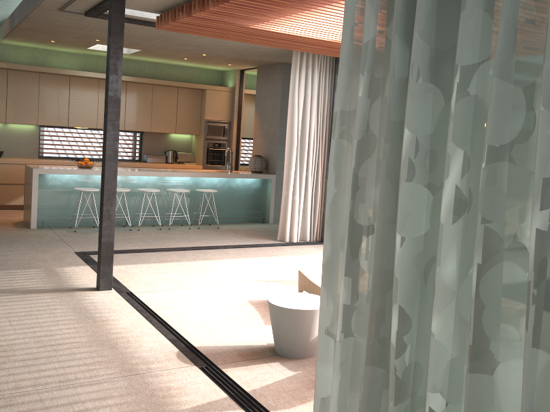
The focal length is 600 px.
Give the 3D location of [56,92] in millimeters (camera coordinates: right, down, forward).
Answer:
(-4020, -2099, 11135)

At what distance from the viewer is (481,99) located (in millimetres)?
1668

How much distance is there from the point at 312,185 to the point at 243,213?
2.08 meters

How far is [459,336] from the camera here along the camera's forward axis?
1740mm

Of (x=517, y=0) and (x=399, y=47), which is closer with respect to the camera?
(x=517, y=0)

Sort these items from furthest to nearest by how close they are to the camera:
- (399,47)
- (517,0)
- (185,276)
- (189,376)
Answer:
(185,276) > (189,376) > (399,47) > (517,0)

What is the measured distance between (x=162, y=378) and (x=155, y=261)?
3.62m

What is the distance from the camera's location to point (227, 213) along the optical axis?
35.5 feet

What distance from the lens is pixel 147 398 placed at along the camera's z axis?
365cm

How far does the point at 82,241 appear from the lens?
840 cm

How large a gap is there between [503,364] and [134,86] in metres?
11.1

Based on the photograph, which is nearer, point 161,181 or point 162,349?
point 162,349

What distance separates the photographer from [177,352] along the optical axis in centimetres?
442

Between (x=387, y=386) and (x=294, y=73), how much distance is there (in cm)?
745

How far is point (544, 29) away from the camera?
154 centimetres

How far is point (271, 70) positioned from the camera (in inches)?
440

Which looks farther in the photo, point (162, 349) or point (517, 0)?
point (162, 349)

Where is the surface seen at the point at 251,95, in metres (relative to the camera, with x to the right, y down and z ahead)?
(-0.52, -2.42, 13.08)

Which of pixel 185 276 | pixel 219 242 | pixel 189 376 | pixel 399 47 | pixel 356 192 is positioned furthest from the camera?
pixel 219 242

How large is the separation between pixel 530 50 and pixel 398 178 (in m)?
0.57

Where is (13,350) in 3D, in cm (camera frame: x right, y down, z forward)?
(-181, 100, 430)

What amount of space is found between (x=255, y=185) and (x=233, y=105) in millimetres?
2385

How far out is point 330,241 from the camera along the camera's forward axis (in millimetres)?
2221
